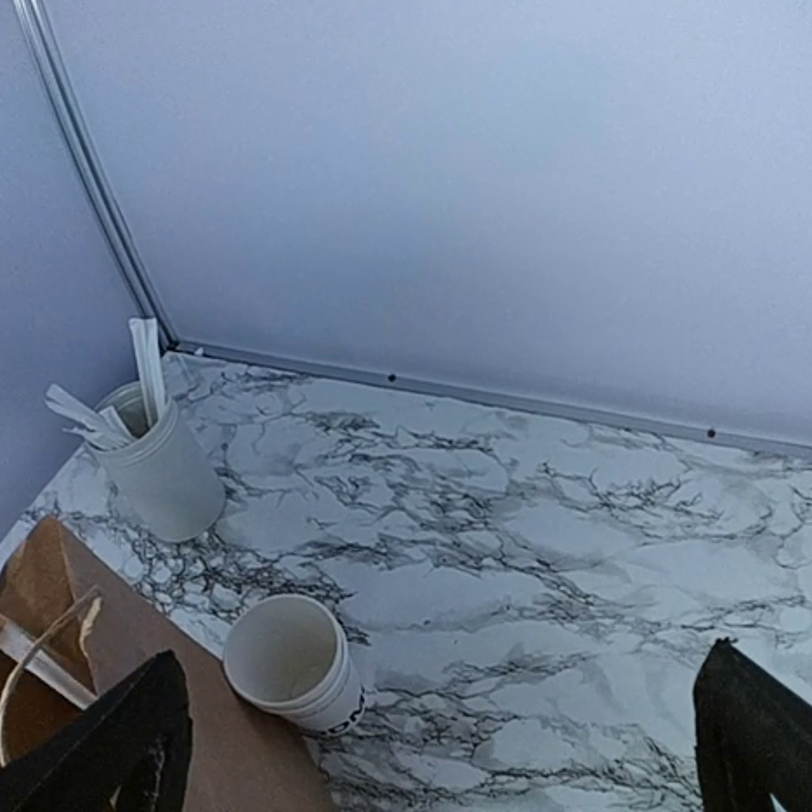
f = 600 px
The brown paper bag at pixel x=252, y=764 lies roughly 0.285 m from the fingertips.
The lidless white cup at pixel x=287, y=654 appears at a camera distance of 0.420 m.
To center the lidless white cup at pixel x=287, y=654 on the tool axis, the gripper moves 0.115 m left and 0.278 m down.
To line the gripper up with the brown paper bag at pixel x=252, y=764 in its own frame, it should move 0.109 m left and 0.240 m down.
